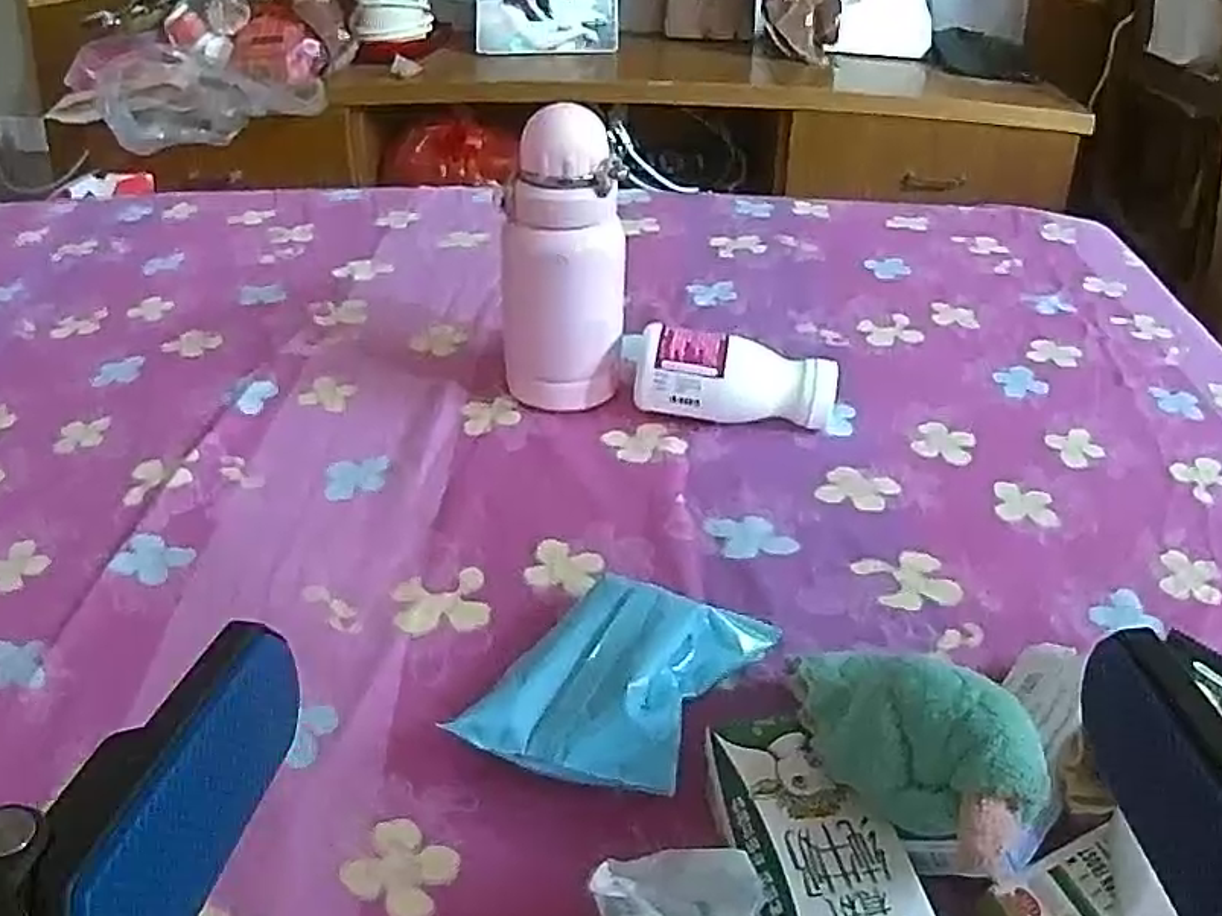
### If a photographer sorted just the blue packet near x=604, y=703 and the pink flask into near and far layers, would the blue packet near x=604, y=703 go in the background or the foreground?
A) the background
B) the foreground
B)

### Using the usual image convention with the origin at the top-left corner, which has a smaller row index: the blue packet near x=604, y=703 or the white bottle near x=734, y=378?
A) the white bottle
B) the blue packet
A)

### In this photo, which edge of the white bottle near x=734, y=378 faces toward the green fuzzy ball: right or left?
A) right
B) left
A)

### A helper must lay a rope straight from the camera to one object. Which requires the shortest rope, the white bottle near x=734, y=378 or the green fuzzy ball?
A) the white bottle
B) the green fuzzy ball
B)

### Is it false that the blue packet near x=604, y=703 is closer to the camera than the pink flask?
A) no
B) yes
A)

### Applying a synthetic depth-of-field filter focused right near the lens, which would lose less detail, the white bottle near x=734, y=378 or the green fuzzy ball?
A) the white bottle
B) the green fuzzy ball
B)

